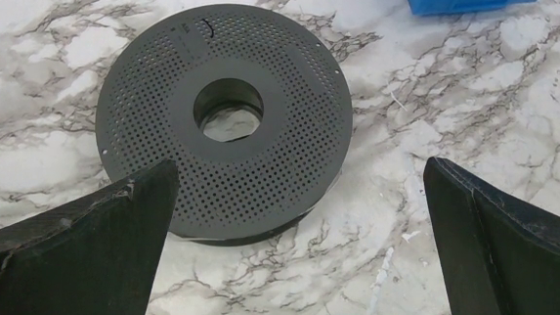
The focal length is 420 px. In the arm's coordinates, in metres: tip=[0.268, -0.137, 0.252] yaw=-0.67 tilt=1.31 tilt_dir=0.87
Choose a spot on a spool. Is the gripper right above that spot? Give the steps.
Spool: at (227, 117)
Spot straight below the gripper: (277, 253)
Error right in the picture ≈ -0.052 m
Error up in the picture ≈ 0.122 m
Picture right, in the arm's axes = (cos(yaw), sin(yaw)) = (cos(-0.67), sin(-0.67)) = (0.784, -0.621)
Picture up, in the arm's axes = (-sin(yaw), cos(yaw)) = (0.621, 0.784)
Move = error right × picture right + error up × picture up = -0.052 × (0.784, -0.621) + 0.122 × (0.621, 0.784) = (0.035, 0.128) m
New position = tip + move = (0.268, -0.137) + (0.035, 0.128) = (0.303, -0.009) m
Distance to move = √(0.035² + 0.128²) = 0.133 m
Lined up (within 0.02 m)? 0.133 ≥ 0.02, so no
